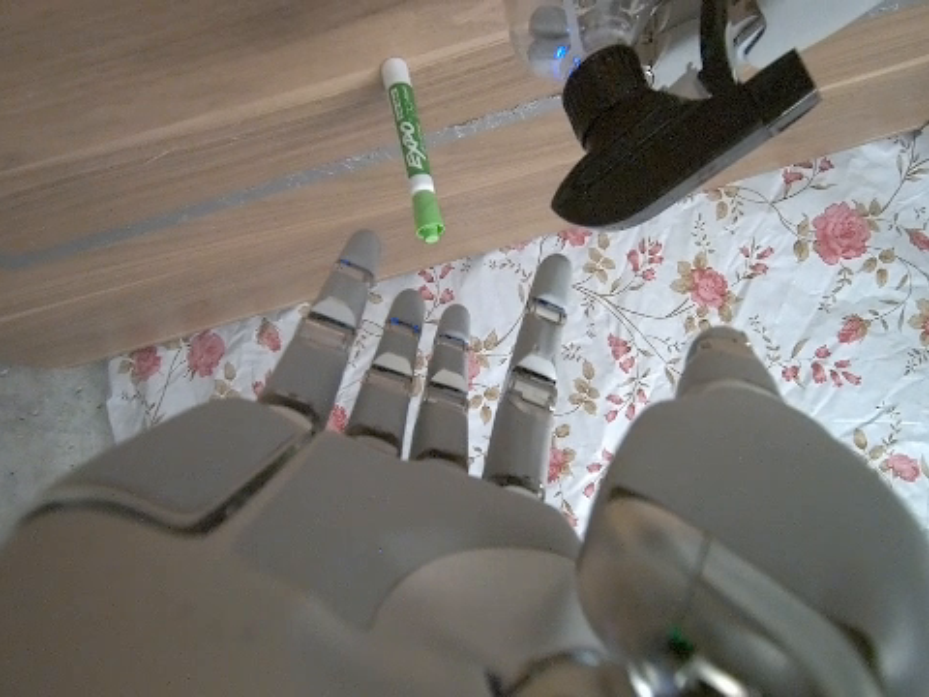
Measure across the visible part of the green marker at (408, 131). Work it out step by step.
Actual span ≈ 12.2 cm
Edges: (392, 58), (433, 241)
Span in the image = √((433 - 392)² + (241 - 58)²) = 188 px
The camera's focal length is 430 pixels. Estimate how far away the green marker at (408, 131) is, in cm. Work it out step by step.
Distance = focal length × actual span / span in the image = 430 × 12.2 / 188 = 27.9 cm
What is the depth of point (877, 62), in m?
0.453
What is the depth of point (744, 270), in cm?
62.5
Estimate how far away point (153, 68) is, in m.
0.256
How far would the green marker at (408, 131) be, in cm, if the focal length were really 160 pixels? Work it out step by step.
Distance = focal length × actual span / span in the image = 160 × 12.2 / 188 = 10.4 cm
